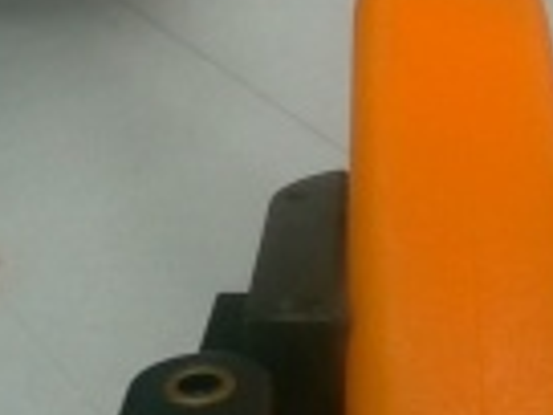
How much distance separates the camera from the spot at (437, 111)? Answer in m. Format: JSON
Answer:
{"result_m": 0.091}
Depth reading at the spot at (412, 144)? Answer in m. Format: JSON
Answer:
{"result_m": 0.089}
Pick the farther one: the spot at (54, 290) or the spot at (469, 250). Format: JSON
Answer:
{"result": "spot at (54, 290)"}
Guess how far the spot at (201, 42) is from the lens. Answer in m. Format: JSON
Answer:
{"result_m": 0.283}
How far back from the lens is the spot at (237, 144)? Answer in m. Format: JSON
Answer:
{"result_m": 0.253}
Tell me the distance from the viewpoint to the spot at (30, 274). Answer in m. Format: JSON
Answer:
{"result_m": 0.243}
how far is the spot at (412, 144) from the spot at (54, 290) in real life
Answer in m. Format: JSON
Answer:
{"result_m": 0.166}
